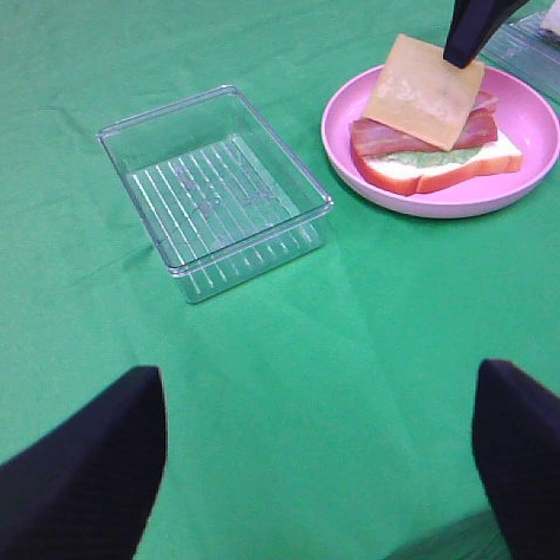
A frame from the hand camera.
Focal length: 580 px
alignment offset from the tool axis to the thin yellow cheese square seen at column 422, row 98: 9.9 cm right, then 1.5 cm up
the sandwich seen at column 425, row 135 from gripper fingertips: 42.1 cm
the bread slice seen at column 499, row 157 left/right from fingers: 16.3 cm right
remaining stroke from fingertips to the bread slice seen at column 499, row 157: 39.8 cm
